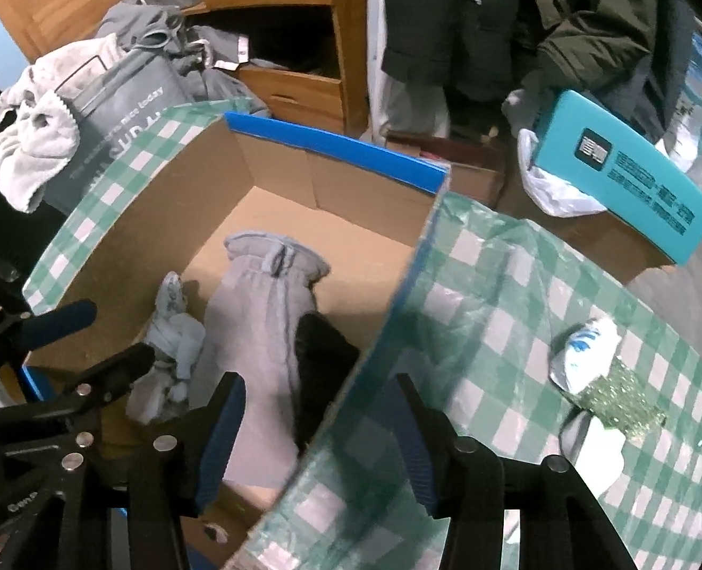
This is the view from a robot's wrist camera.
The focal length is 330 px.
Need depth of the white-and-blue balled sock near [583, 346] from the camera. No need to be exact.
Its depth is about 0.22 meters.

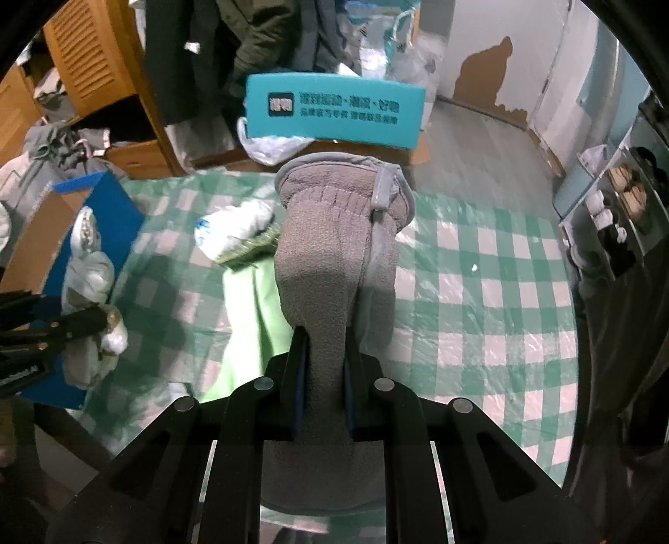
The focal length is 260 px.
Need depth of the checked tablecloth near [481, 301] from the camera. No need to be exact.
Its depth is about 0.27 meters.

